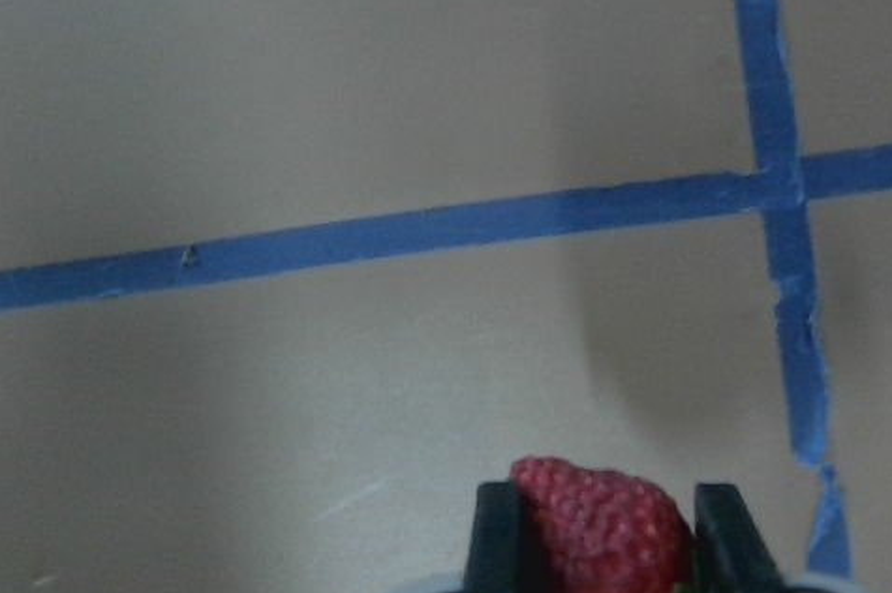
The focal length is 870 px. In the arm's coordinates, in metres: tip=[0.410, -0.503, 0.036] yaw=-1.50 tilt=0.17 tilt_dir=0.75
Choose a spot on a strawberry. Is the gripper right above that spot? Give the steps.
Strawberry: at (605, 560)
Going straight down, the gripper lands at: (607, 537)
Gap right in the image ≈ 0.000 m
Gap up in the image ≈ 0.002 m
Image right, in the arm's axes = (cos(yaw), sin(yaw)) = (cos(-1.50), sin(-1.50)) = (0.071, -0.997)
Image up, in the arm's axes = (-sin(yaw), cos(yaw)) = (0.997, 0.071)
Move = gap right × image right + gap up × image up = 0.000 × (0.071, -0.997) + 0.002 × (0.997, 0.071) = (0.002, 0.000) m
New position = tip + move = (0.410, -0.503) + (0.002, 0.000) = (0.412, -0.503) m
Distance to move = √(0.002² + 0.000²) = 0.002 m
Lined up (within 0.02 m)? 0.002 < 0.02, so yes
